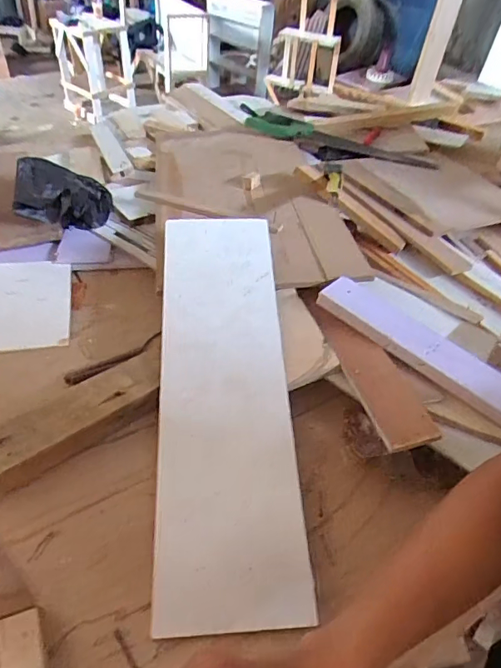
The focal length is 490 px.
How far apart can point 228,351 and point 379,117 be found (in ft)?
3.372

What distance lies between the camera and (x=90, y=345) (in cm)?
67.3

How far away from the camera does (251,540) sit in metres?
0.481

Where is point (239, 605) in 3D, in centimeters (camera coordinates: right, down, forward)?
(-1.0, 24.7, 44.3)

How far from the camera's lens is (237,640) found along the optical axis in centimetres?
42.8

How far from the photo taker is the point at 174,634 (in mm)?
426

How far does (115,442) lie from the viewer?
0.551m

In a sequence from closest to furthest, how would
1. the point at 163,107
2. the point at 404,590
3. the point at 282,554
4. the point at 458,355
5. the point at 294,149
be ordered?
the point at 404,590
the point at 282,554
the point at 458,355
the point at 294,149
the point at 163,107

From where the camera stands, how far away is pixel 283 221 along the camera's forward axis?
2.590ft

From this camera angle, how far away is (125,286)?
75.0 cm

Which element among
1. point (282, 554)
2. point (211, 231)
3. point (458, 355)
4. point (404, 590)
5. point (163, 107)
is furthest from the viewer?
point (163, 107)

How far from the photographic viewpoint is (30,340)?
66.5cm

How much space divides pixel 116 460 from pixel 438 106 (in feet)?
4.914

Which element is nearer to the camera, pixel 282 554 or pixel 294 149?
pixel 282 554

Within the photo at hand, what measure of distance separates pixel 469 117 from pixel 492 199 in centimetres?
58.8

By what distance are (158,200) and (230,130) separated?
367mm

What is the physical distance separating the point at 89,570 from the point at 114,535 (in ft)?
0.127

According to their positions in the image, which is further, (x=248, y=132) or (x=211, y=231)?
(x=248, y=132)

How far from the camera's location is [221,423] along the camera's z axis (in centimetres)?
54.7

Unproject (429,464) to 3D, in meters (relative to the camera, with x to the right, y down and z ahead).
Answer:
(0.202, 0.146, 0.547)

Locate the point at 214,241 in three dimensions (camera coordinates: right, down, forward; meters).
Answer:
(-0.051, -0.131, 0.689)

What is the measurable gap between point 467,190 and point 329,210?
1.366 ft

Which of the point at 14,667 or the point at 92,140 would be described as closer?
the point at 14,667
